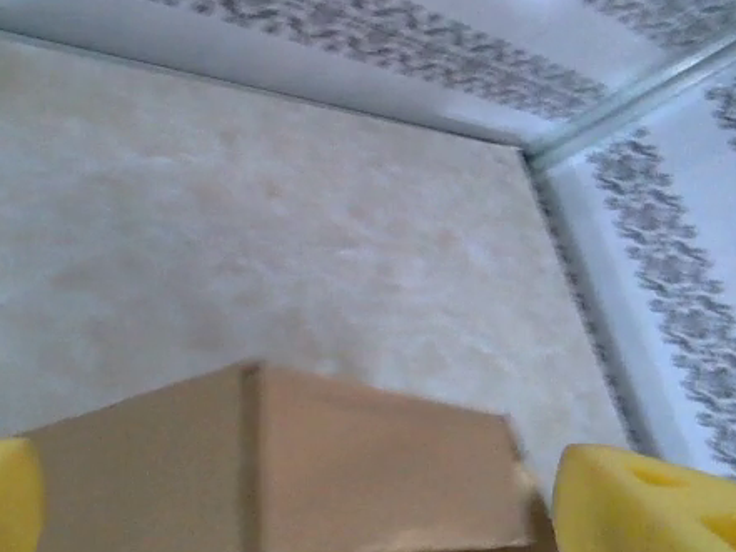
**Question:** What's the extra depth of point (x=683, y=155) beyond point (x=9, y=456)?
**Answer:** 62.5 centimeters

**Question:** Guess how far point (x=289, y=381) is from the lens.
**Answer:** 18.5 centimeters

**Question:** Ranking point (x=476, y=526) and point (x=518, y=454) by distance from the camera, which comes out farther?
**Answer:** Point (x=518, y=454)

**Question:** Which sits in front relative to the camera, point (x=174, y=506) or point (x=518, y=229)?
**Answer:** Point (x=174, y=506)

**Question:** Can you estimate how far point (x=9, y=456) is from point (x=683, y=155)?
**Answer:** 74.1 centimeters

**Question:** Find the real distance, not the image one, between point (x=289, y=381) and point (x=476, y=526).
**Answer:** 9.5 centimeters

